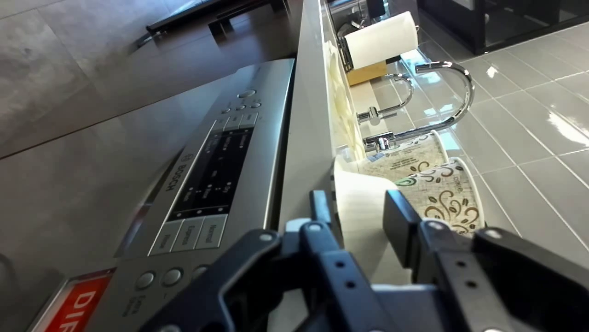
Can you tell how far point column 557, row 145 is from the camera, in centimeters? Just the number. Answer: 101.1
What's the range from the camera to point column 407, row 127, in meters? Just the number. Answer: 1.279
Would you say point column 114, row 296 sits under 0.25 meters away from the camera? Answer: Yes
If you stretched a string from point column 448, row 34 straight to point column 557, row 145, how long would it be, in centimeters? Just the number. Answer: 114.6
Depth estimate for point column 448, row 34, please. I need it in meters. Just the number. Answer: 1.922
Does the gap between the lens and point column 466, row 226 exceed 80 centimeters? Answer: No
